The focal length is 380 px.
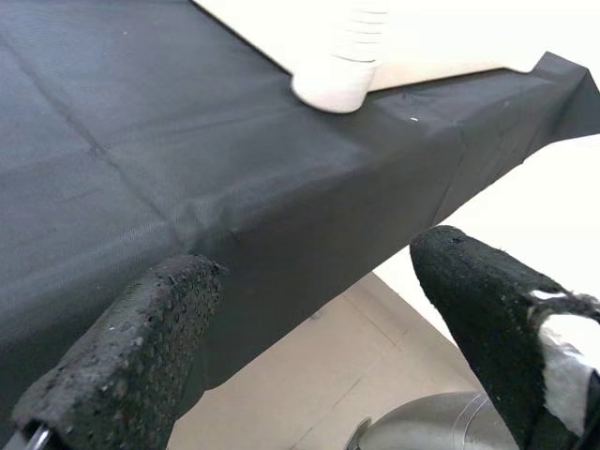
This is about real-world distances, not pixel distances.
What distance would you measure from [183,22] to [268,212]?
0.219 m

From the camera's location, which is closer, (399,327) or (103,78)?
(103,78)

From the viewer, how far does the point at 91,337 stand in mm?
62

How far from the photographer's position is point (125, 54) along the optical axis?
25.4 centimetres

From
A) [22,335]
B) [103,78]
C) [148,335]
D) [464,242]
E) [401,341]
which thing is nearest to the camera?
[148,335]

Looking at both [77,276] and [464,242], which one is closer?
[464,242]

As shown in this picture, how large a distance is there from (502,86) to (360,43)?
24.6 centimetres

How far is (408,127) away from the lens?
269 mm

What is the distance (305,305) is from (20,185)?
6.47 inches

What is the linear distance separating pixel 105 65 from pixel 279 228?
6.38 inches

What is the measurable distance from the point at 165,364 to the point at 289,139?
17.7 centimetres

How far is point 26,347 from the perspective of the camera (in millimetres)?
123

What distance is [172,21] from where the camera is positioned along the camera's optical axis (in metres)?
0.304

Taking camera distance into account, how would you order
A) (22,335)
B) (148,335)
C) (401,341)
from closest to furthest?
(148,335) < (22,335) < (401,341)

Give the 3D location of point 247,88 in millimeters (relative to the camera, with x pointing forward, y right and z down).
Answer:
(256, -37, -96)

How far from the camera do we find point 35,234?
14.5cm

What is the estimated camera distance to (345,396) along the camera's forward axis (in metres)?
0.854

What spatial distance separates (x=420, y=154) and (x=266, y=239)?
137mm

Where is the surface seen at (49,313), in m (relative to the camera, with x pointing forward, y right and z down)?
(0.129, -0.086, 0.028)

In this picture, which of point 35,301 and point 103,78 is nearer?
point 35,301

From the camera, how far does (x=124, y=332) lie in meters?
0.062

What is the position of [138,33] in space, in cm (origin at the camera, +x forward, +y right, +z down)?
(27.8, -12.1, -14.6)

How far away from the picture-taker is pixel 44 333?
12.6 cm
